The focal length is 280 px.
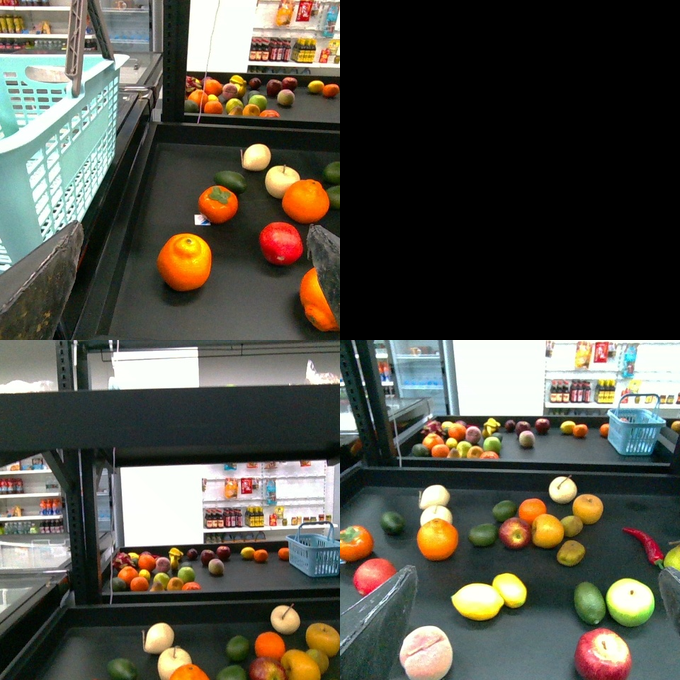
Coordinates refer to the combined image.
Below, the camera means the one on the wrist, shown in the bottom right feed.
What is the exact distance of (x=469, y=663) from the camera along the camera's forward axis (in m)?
0.457

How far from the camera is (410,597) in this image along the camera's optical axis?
0.094 m

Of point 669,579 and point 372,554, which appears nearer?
point 669,579

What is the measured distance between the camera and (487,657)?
0.468 meters

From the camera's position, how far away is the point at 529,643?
0.492 meters

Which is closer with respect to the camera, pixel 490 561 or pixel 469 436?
pixel 490 561

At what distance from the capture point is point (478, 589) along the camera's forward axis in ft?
1.746

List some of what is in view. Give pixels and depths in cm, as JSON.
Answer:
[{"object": "green apple", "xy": [629, 601], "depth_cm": 49.9}, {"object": "red chilli", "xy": [652, 548], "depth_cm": 68.5}]

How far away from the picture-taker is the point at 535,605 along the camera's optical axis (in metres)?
0.566

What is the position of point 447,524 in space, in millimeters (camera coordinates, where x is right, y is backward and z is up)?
(-154, -694, -34)

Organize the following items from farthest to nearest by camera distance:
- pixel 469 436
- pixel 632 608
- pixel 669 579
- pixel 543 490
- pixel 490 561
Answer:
pixel 469 436
pixel 543 490
pixel 490 561
pixel 632 608
pixel 669 579

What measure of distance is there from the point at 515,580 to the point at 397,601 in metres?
0.507

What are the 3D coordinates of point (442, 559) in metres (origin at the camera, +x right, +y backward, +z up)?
(-0.164, -0.684, -0.120)

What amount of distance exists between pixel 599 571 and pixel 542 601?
0.168 metres

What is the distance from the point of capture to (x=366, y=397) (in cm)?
102.2

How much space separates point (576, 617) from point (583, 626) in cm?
2.4

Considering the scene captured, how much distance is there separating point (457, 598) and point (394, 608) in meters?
0.466

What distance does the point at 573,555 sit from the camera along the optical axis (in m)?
0.654
